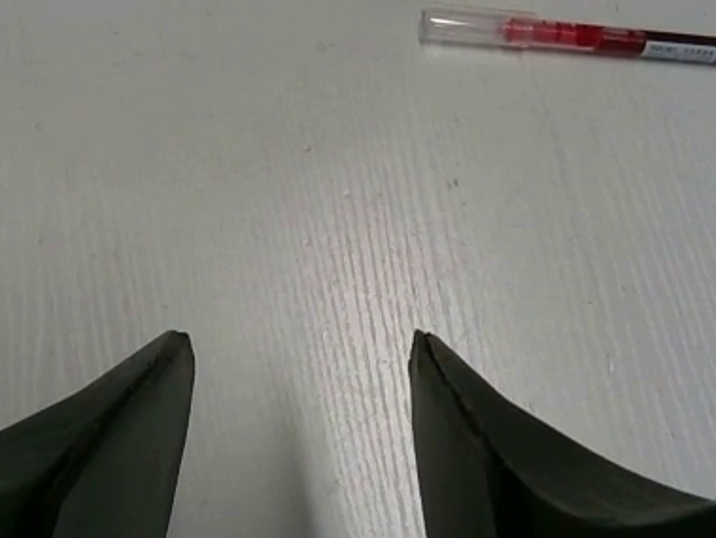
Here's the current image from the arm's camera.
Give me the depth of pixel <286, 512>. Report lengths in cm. 23.2 cm
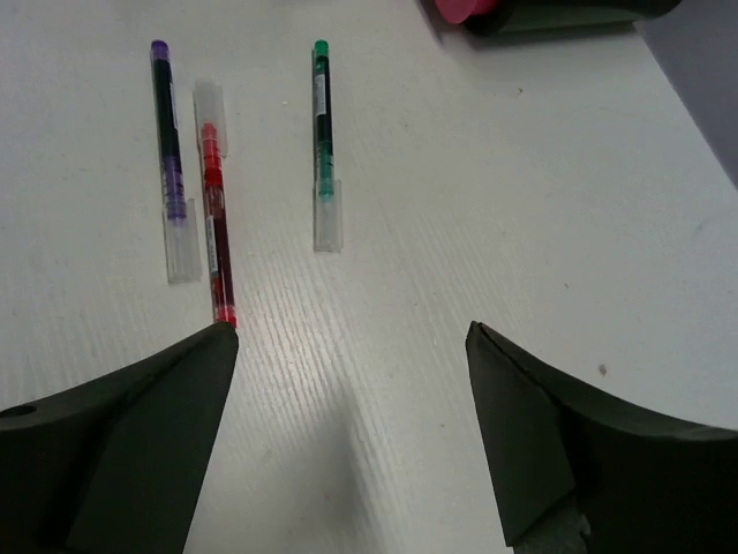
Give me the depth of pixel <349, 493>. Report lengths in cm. 21.0 cm
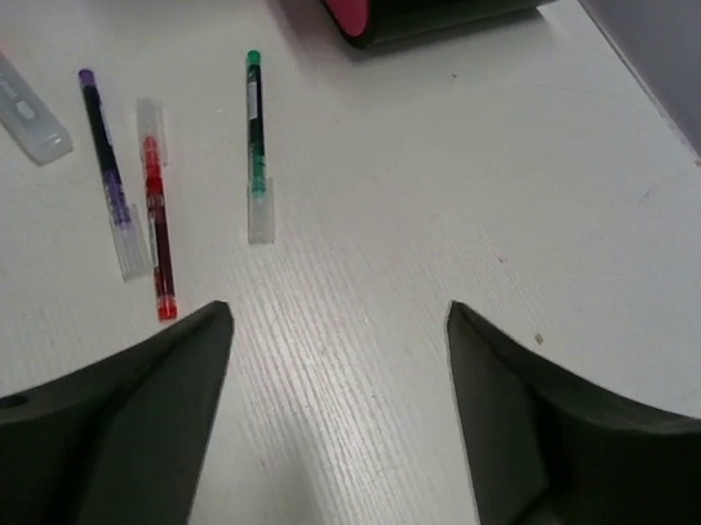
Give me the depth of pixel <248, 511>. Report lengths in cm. 24.7 cm
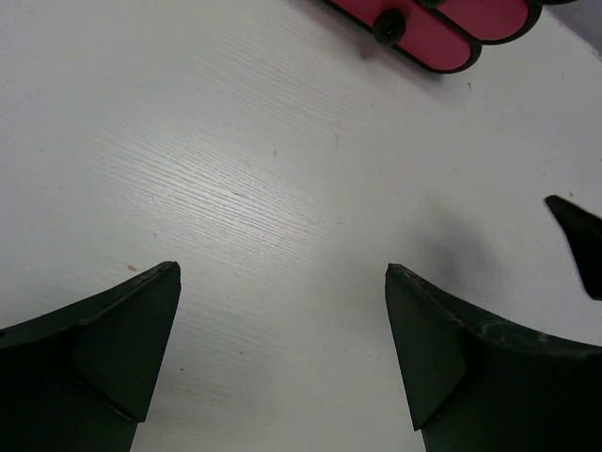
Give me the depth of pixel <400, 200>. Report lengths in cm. 37.7 cm
